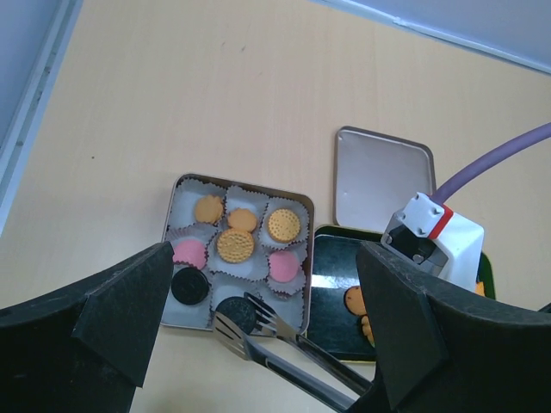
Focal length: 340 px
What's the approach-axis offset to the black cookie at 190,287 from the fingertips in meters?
0.102 metres.
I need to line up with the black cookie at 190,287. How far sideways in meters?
0.099 metres left.
